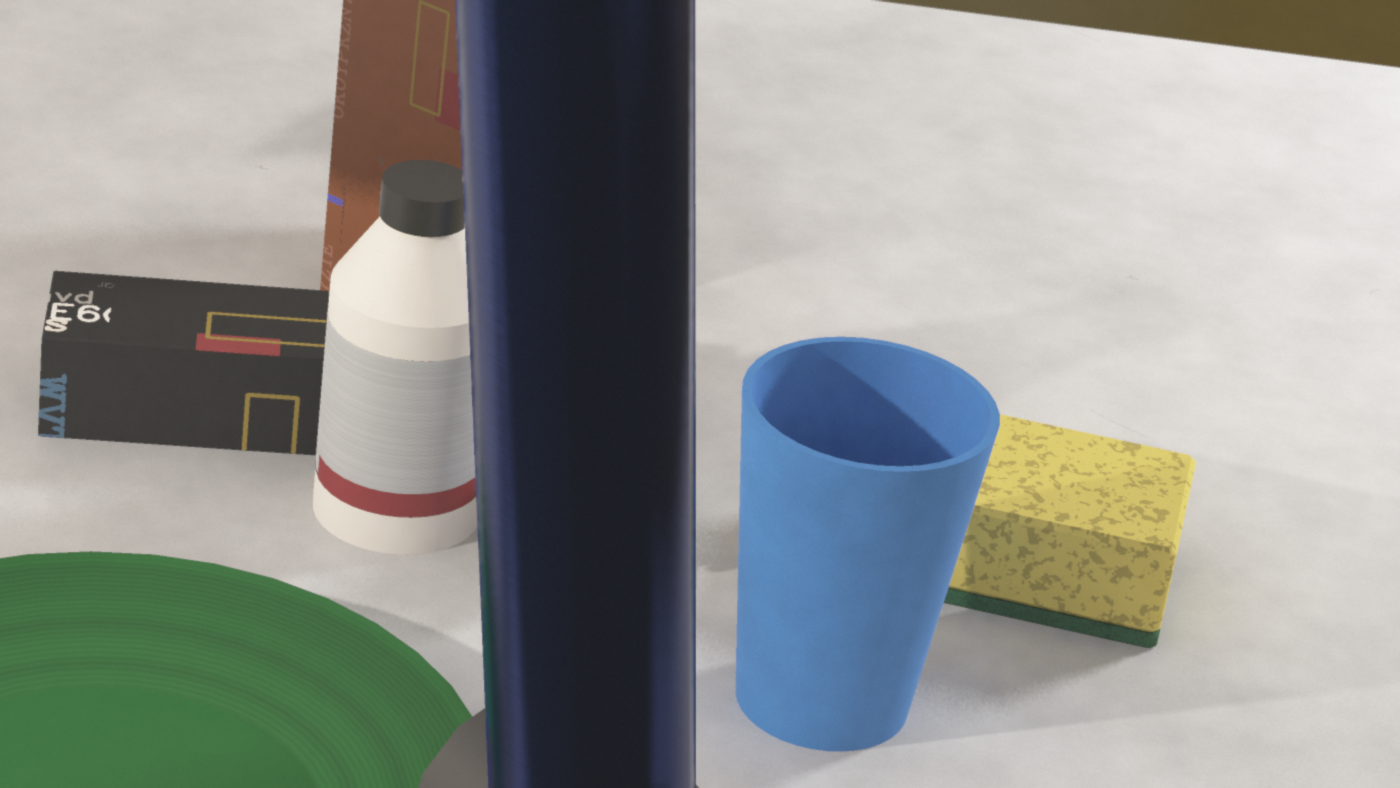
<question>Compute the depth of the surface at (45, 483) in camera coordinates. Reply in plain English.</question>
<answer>The depth is 1.30 m.</answer>
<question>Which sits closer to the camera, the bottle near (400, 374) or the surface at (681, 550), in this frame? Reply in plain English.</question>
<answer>The nearer one is the surface at (681, 550).</answer>
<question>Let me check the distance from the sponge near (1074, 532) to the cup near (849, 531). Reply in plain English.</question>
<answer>They're about 0.14 m apart.</answer>
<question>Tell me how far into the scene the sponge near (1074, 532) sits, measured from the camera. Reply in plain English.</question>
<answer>1.28 m.</answer>
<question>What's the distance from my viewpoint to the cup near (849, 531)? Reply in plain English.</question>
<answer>Roughly 1.16 m.</answer>
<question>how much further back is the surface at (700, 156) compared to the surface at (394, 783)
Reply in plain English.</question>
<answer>The surface at (700, 156) is 0.42 m farther back.</answer>
